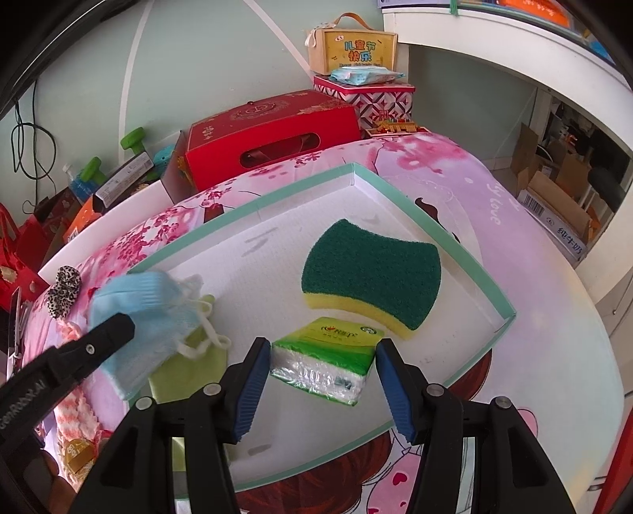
- I'd like the distance from the camera to the green cloth at x=185, y=372.
1. 0.51 m 2. 0.23 m 3. 0.34 m 4. 0.16 m
- 4
- Given the green tissue pack at x=328, y=356 and the green-and-yellow sponge at x=372, y=269, return the one closer to the camera.
1. the green tissue pack 2. the green-and-yellow sponge
- 1
- Range to the blue face mask at x=146, y=312?
1. 0.07 m 2. 0.14 m 3. 0.27 m 4. 0.51 m
- 2
- Which is closer to the camera if you compare the spot at pixel x=317, y=431 and the spot at pixel x=194, y=207?
1. the spot at pixel x=317, y=431 2. the spot at pixel x=194, y=207
- 1
- The spot at pixel x=423, y=343 and the spot at pixel x=286, y=236: which is further from the camera?
1. the spot at pixel x=423, y=343 2. the spot at pixel x=286, y=236
- 2
